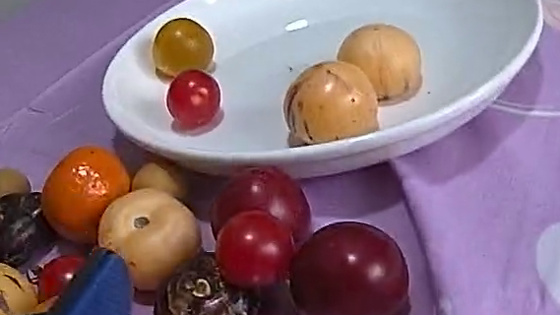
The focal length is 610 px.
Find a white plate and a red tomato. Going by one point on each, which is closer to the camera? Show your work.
White plate: at (459, 8), depth ≈ 38.5 cm
Red tomato: at (195, 98), depth ≈ 30.9 cm
Comparison: 30.9 < 38.5
Closer: red tomato
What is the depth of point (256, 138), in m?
0.306
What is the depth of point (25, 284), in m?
0.203
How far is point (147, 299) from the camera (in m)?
0.229
